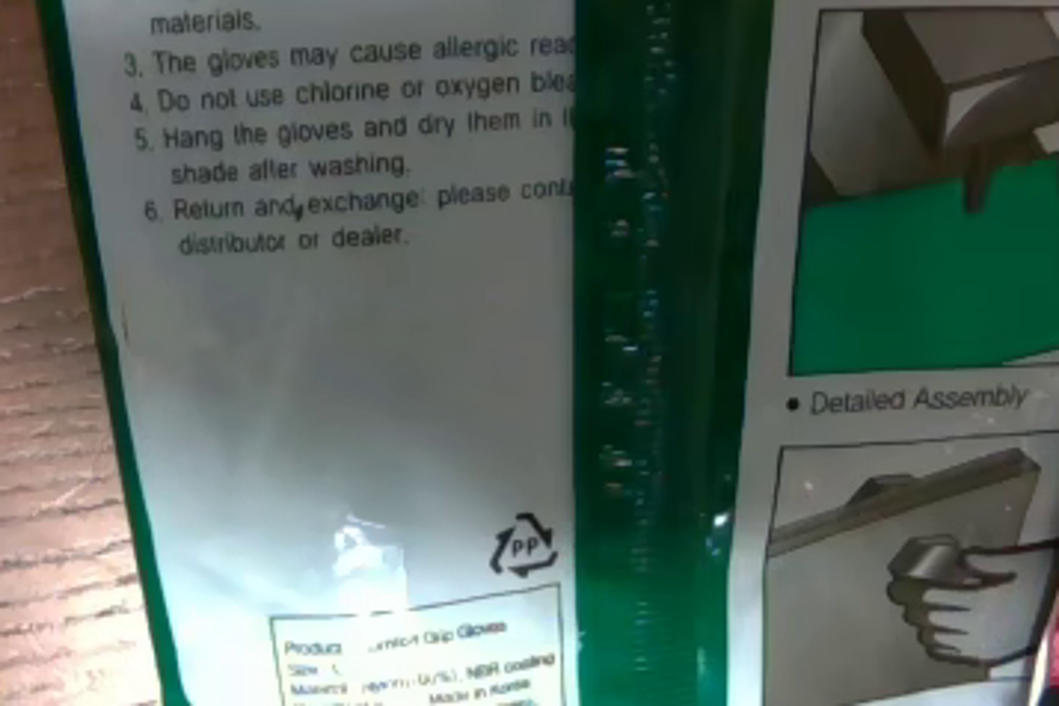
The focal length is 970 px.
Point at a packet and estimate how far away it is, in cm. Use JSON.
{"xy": [312, 54], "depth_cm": 9.2}
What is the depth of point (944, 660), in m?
0.127
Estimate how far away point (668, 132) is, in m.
0.097
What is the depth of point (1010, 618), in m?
0.126
